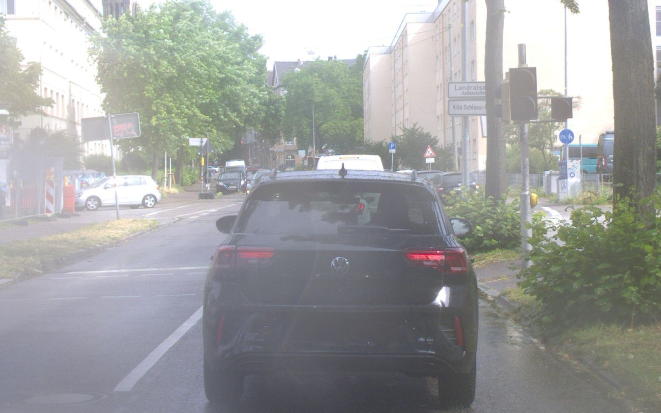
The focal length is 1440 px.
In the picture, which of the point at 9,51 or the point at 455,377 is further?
the point at 9,51

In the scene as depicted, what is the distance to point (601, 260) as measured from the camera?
1346cm

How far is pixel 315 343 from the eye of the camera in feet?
28.1

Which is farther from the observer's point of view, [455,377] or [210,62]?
[210,62]

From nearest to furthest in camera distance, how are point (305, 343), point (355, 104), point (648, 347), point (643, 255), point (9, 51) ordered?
point (305, 343) < point (648, 347) < point (643, 255) < point (355, 104) < point (9, 51)

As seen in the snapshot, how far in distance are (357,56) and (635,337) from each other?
61.9ft

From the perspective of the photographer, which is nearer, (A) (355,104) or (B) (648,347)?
(B) (648,347)

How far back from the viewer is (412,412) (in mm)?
8628

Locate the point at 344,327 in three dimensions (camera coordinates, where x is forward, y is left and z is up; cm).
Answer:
(856, -8, -71)

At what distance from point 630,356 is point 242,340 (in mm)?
3844

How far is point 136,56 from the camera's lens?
78.8 m

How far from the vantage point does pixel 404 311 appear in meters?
8.66

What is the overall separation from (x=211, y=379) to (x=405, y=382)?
1.17 meters

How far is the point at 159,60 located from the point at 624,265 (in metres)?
67.6

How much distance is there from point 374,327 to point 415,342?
26 cm

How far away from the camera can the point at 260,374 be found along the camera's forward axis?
8678 mm

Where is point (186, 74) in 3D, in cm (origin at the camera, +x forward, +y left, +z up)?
(7880, 789, 719)

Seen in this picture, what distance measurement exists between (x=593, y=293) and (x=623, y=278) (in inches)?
12.1

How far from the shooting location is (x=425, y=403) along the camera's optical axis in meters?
8.65

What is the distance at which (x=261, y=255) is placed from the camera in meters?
8.69

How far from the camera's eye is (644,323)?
12.7 meters

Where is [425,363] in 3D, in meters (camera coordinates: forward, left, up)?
(8.59, -0.57, -0.93)

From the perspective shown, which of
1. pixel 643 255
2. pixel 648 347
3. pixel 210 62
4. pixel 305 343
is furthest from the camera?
pixel 210 62
